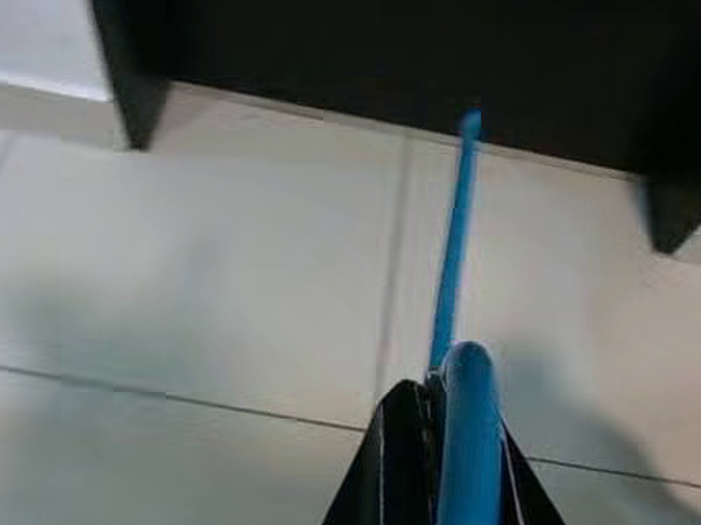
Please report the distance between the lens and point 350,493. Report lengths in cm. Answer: 8 cm
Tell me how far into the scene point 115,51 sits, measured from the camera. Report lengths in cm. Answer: 88 cm
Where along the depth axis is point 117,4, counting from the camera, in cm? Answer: 84 cm
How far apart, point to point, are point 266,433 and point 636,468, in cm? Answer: 48 cm
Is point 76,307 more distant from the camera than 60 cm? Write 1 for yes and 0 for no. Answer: 1
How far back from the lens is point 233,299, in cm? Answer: 89 cm
